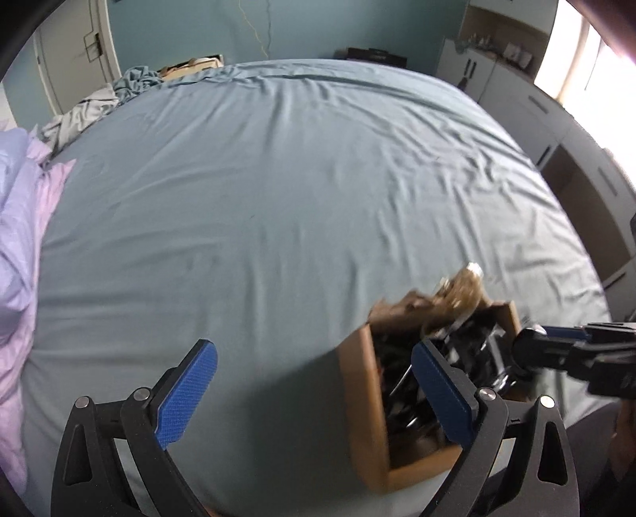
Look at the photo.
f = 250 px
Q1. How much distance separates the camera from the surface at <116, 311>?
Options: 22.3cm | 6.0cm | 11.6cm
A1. 22.3cm

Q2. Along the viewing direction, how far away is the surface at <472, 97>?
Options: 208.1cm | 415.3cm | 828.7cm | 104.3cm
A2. 104.3cm

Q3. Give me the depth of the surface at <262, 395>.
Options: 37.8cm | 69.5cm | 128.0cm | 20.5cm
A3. 20.5cm

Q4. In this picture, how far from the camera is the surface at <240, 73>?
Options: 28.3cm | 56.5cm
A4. 56.5cm

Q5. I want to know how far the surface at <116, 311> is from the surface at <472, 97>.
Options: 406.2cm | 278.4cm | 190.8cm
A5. 190.8cm

